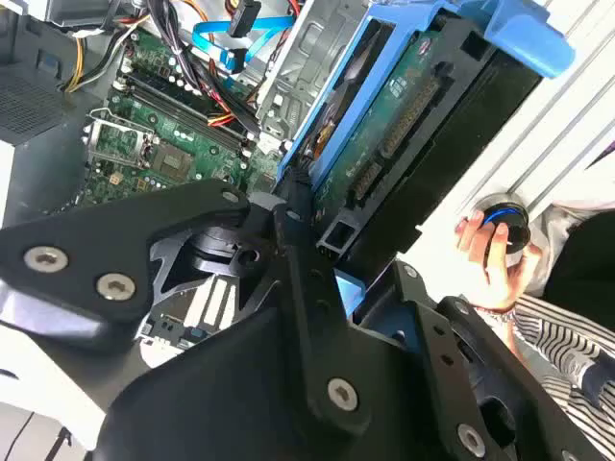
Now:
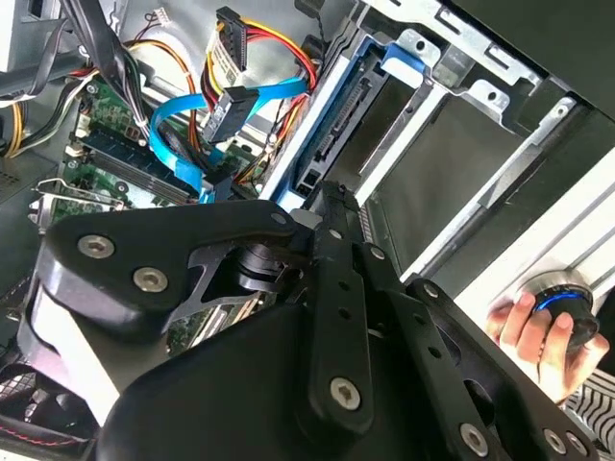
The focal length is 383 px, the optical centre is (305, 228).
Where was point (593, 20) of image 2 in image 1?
out of view
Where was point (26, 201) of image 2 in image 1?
[80, 125]
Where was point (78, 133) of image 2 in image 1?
[124, 70]
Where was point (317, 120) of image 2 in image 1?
[299, 31]
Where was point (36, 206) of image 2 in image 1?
[87, 129]
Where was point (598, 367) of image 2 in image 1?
[554, 304]
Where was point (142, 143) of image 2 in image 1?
[172, 79]
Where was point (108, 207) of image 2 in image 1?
[142, 134]
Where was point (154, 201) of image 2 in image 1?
[177, 129]
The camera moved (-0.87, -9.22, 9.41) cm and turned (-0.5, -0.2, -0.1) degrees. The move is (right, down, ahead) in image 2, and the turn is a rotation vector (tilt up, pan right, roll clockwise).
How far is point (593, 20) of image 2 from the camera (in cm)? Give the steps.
In image 1: out of view, so can't triangulate
Depth by eye ~ 12.3 cm
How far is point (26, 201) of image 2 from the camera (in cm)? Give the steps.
In image 1: (80, 125)
Lens distortion: small
Corrected for the turn = (80, 125) rotated by (0.5, 0.2, 0.1) degrees = (81, 121)
Parallax in y = 121 - 201 = -80 px
Pixels from centre = 121 - 228 = -107 px
Depth = (focal length * move down - pixels from centre * move ahead) / parallax = (383 * (-9.22) - (-107) * 9.41) / (-80) = (-3531.26 - (-1006.87)) / (-80) = -2524.39 / (-80) = 31.6 cm
